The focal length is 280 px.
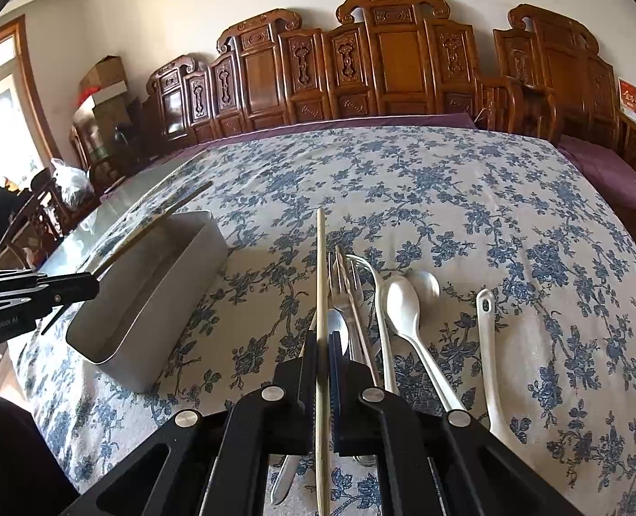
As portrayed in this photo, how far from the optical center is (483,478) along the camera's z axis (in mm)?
39

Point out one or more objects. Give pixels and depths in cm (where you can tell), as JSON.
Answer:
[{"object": "blue floral tablecloth", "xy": [503, 220], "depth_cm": 26.7}, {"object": "pale chopstick", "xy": [321, 262]}, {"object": "tray", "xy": [144, 328], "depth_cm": 19.0}, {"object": "carved wooden bench", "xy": [391, 69], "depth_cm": 99.0}, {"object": "knife", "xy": [286, 476], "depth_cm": 13.0}, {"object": "fork", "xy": [346, 279], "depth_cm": 24.3}]

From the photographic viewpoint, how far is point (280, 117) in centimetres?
128.8

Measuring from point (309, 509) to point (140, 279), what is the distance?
1.052ft

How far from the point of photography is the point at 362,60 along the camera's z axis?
39.86 inches

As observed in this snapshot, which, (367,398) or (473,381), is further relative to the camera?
(473,381)

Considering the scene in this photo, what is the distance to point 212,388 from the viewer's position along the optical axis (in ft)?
0.615

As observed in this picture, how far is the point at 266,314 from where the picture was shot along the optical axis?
0.236 m

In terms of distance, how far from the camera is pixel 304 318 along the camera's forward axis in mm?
226

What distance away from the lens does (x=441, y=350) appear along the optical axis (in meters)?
0.176

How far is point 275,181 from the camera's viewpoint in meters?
0.451

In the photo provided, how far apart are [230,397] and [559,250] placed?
1.146ft

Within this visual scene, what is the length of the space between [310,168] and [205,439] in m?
0.449

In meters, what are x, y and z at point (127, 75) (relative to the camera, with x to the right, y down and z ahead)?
(-1.498, -1.466, 1.413)

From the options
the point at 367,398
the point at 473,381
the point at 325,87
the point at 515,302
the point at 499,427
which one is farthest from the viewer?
the point at 325,87

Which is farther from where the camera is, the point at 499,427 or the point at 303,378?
the point at 499,427

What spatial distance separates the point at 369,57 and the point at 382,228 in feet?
3.736

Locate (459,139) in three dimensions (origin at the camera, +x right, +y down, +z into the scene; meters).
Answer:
(0.288, -0.248, 0.476)
